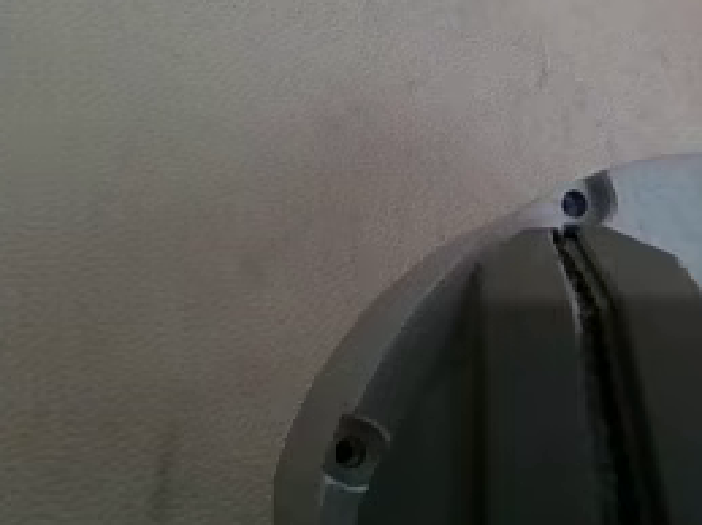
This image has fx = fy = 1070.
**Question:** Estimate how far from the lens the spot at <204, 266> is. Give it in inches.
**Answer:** Roughly 5.2 in.

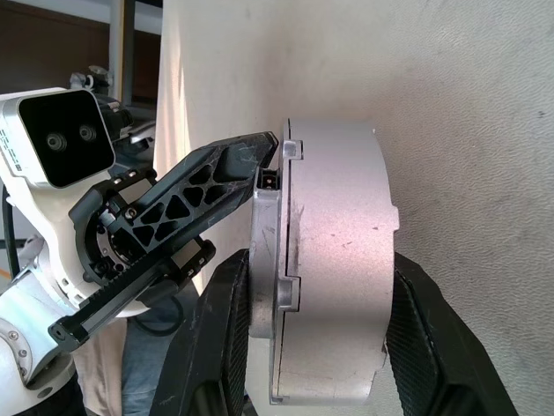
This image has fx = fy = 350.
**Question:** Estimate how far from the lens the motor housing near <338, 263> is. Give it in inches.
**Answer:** Roughly 3.0 in.

